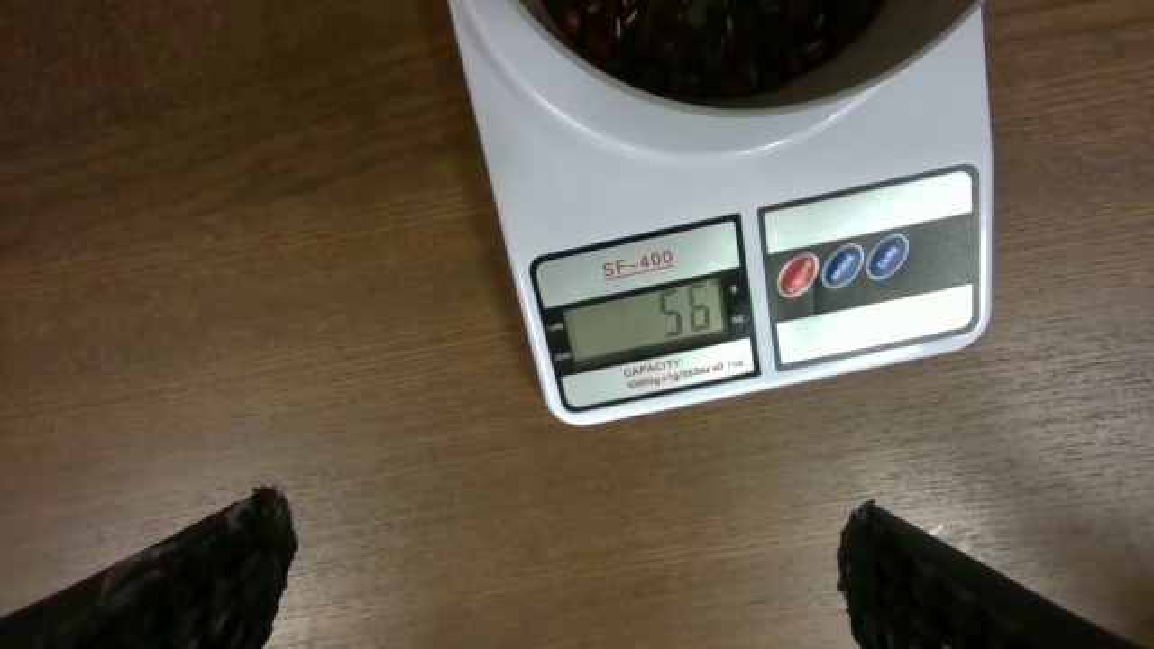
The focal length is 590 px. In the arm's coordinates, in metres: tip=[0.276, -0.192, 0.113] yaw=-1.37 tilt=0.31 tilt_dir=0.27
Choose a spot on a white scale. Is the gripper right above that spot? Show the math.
White scale: pixel (722, 271)
Spot straight below the gripper: (582, 379)
Gap right in the image ≈ 0.044 m
Gap up in the image ≈ 0.038 m
Image right, in the arm's axes = (cos(yaw), sin(yaw)) = (cos(-1.37), sin(-1.37)) = (0.199, -0.980)
Image up, in the arm's axes = (-sin(yaw), cos(yaw)) = (0.980, 0.199)
Move = gap right × image right + gap up × image up = 0.044 × (0.199, -0.980) + 0.038 × (0.980, 0.199) = (0.046, -0.036) m
Target = tip + move = (0.276, -0.192) + (0.046, -0.036) = (0.322, -0.228) m
Distance to move = √(0.046² + (-0.036)²) = 0.058 m
Lined up (within 0.02 m)? 0.058 ≥ 0.02, so no
